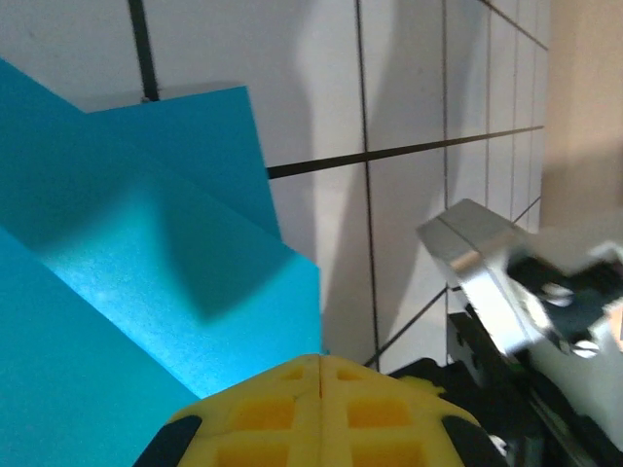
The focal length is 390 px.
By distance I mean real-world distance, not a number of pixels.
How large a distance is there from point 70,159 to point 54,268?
0.022 metres

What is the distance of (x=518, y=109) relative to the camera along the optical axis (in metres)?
0.407

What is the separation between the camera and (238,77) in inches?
4.49

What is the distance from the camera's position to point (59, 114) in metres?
0.075

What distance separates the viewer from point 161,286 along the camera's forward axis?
0.095 metres

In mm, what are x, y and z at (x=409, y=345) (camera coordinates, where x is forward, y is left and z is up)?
(229, -59, -66)

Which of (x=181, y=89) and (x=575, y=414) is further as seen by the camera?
(x=575, y=414)

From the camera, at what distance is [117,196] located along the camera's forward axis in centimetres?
8.5

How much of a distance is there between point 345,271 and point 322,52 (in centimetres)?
8.9

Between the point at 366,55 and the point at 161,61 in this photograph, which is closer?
the point at 161,61

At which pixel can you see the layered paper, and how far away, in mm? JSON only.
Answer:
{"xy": [147, 292], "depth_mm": 93}

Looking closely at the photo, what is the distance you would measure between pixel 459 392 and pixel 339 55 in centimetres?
13.8

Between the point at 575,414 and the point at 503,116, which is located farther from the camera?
the point at 503,116

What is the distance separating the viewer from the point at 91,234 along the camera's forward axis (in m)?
0.082

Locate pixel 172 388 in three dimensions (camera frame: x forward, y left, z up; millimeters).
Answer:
(105, 38, -42)

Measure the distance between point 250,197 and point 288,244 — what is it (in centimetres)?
2.7

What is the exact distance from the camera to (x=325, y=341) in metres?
0.161

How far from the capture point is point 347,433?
60 millimetres
